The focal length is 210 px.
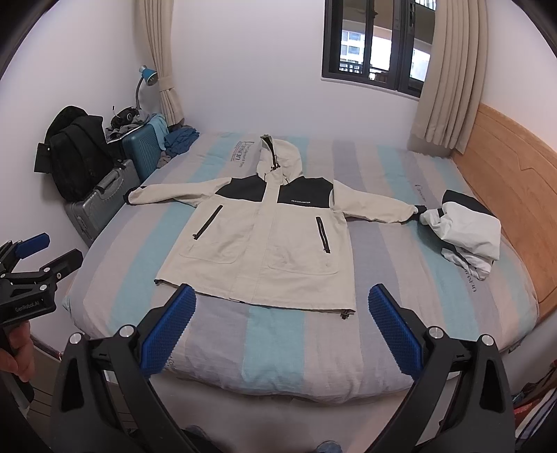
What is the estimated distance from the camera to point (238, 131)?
4.435 feet

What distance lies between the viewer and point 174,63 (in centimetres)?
98.4

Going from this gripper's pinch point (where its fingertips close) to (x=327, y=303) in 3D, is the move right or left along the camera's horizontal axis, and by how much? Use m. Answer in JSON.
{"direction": "right", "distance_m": 0.121}

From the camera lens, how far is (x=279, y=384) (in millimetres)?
408

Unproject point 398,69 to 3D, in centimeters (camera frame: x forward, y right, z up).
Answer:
(98.1, 79.2, 108.2)

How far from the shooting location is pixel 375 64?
102.7 centimetres

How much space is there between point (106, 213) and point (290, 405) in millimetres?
1129

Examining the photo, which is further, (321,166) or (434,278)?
(321,166)

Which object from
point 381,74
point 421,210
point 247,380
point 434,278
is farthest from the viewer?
point 381,74

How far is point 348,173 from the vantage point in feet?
3.462

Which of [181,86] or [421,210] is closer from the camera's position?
[421,210]

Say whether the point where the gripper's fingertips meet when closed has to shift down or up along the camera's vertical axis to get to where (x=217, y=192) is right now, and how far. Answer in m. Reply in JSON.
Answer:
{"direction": "up", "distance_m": 0.194}

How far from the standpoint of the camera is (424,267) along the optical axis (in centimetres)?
63.3

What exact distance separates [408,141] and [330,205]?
973mm

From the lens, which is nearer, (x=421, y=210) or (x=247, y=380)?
(x=247, y=380)

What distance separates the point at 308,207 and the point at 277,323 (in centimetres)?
49.0

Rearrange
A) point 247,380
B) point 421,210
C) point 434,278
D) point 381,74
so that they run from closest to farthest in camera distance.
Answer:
point 247,380 < point 434,278 < point 421,210 < point 381,74

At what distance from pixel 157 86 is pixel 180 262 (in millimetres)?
1261

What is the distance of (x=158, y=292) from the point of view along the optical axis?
1.771 ft

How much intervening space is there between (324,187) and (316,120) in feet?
2.001

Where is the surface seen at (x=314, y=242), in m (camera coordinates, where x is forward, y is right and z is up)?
(0.709, 0.110, -0.046)

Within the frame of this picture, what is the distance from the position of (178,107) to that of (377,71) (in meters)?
1.380

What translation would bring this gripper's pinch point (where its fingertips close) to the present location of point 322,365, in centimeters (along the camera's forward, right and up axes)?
(30.2, 9.5, -29.1)

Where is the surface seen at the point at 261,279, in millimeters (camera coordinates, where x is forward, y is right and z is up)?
(597, -59, -144)

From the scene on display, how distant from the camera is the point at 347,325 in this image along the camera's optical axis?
1.659 ft

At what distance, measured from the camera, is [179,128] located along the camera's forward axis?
1240 mm

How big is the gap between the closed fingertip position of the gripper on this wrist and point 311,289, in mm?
473
